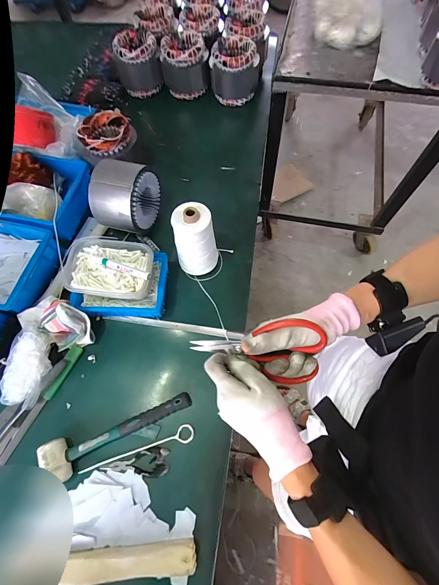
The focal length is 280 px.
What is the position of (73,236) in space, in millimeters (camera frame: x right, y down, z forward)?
(-373, -143, 705)

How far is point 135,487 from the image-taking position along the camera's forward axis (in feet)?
1.666

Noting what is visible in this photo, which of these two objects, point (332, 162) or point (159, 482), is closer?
point (159, 482)

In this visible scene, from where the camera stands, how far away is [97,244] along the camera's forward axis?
576 mm

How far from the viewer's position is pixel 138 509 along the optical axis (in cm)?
49.4

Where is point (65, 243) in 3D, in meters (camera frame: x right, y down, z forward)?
(-0.386, -0.122, 0.692)

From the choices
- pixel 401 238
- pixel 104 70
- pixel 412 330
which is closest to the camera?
pixel 412 330

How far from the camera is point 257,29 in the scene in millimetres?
820

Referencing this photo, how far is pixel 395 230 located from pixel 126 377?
152.6 cm

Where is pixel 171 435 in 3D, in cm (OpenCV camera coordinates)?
(-9.4, 27.8, 53.8)

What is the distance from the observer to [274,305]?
54.23 inches

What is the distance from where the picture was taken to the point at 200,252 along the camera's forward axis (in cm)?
58.9

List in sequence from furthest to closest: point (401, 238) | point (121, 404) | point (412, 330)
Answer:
point (401, 238)
point (121, 404)
point (412, 330)

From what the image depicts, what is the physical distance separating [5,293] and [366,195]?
1.797 metres

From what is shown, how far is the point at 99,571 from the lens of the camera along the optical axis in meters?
0.445

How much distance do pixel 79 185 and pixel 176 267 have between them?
1.081 feet

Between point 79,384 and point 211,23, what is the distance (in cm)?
106.1

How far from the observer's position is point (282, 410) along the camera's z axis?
0.979ft

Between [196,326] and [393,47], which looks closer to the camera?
[196,326]

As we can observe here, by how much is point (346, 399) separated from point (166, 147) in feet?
2.549

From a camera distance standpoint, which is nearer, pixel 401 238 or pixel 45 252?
pixel 45 252

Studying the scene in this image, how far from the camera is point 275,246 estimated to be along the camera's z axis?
1497 millimetres

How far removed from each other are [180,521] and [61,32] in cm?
151.0
